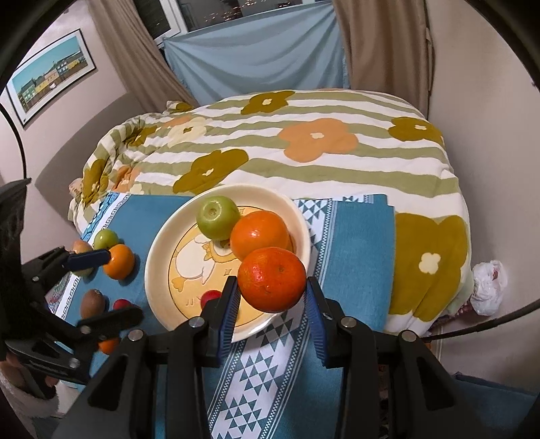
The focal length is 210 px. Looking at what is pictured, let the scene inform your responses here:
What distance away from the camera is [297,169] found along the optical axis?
0.60 meters

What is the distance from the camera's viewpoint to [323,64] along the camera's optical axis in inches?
39.05

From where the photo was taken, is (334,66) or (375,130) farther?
(334,66)

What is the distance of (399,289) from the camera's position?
13.51 inches

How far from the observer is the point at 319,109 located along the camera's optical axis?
2.522 ft

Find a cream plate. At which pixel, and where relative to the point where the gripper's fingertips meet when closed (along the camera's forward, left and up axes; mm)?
(159, 257), offset (110, 146, 2)

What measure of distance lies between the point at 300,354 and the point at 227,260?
5.24 inches

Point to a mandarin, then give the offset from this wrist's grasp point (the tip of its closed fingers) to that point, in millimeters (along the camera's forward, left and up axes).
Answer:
(272, 279), offset (-25, 0, 11)

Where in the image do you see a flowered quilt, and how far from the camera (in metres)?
[304,149], 0.642 metres

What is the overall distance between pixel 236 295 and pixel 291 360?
10.9 cm

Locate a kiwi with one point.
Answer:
(92, 303)

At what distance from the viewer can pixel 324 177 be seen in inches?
21.83

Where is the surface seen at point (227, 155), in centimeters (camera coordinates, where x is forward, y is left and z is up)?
(70.9, 15.7, 27.1)

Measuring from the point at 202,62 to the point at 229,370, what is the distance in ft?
5.75

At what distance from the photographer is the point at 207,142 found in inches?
33.41

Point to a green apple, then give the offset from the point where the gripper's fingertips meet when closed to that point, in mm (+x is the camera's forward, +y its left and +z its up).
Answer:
(218, 218), offset (92, 58, 50)

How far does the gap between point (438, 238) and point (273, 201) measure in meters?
0.38

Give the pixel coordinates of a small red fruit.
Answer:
[211,296]

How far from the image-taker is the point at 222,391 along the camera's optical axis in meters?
0.15

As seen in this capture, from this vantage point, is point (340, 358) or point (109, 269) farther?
point (109, 269)

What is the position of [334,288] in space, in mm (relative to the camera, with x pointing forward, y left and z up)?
(190, -63, -57)

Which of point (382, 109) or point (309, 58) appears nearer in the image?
point (382, 109)

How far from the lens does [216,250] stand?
249 mm
